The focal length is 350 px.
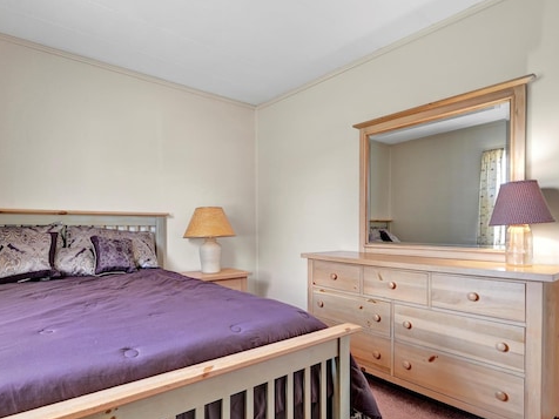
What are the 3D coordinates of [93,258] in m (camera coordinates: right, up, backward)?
(-1.35, -0.36, -2.46)

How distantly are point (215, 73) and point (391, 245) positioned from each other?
7.15 ft

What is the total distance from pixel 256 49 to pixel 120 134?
1.39 m

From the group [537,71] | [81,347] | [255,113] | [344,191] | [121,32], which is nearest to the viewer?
[81,347]

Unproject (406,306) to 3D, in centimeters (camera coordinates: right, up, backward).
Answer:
(75, -58, -203)

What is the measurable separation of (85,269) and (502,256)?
269 cm

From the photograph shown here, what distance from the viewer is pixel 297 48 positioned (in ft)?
9.31

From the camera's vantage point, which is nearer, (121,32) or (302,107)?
(121,32)

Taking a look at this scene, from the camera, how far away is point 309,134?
11.3ft

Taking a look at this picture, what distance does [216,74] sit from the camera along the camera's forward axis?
10.7 feet

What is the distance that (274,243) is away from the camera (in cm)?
380

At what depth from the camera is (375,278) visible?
2.21m

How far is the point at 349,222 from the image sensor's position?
3.02 metres

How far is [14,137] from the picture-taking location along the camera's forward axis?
2.58 m

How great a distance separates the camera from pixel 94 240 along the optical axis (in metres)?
2.56

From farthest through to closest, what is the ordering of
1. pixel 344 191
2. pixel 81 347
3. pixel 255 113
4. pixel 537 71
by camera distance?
pixel 255 113 → pixel 344 191 → pixel 537 71 → pixel 81 347

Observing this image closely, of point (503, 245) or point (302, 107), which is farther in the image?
point (302, 107)

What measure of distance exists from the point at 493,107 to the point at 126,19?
2.45 metres

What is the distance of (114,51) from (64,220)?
55.5 inches

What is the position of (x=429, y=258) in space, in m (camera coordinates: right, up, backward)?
(0.99, -0.34, -2.32)

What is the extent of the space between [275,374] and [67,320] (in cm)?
85

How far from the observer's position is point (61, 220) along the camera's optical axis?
2.72 metres

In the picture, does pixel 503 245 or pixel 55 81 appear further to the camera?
pixel 55 81
